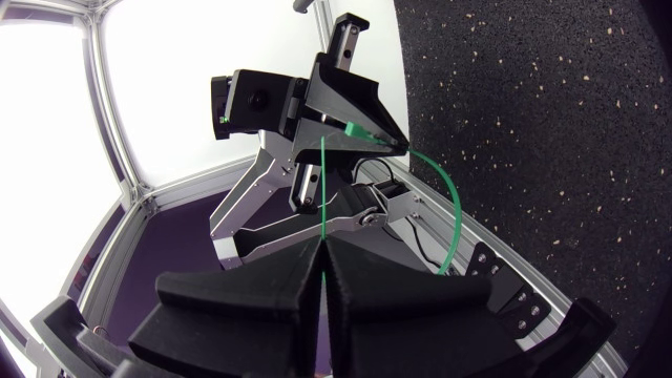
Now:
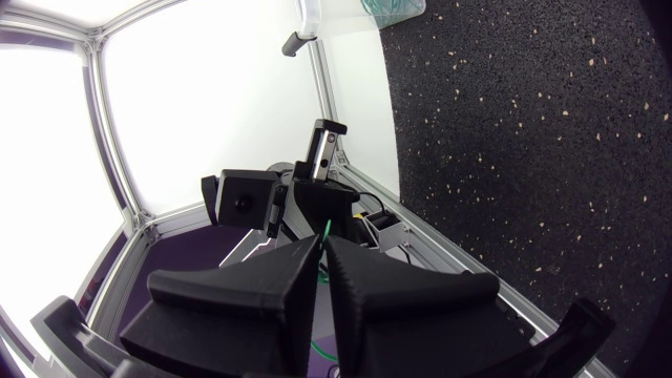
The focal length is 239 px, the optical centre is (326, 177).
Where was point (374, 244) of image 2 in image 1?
[383, 211]
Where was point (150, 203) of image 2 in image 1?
[149, 174]
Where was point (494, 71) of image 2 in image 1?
[513, 34]
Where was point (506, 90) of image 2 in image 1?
[526, 53]
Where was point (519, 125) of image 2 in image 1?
[540, 88]
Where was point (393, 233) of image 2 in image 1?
[402, 203]
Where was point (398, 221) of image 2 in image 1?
[407, 190]
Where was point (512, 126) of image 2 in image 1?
[533, 89]
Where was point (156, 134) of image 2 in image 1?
[157, 103]
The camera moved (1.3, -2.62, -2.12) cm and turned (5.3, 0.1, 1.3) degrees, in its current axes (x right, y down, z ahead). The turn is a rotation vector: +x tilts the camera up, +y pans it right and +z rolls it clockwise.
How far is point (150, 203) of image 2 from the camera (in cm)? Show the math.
In image 1: (149, 174)
Lens distortion: too large to triangulate
Depth by eye ~ 68.0 cm
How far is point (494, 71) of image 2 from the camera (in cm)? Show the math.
In image 1: (513, 34)
Lens distortion: too large to triangulate
Depth by eye ~ 19.2 cm
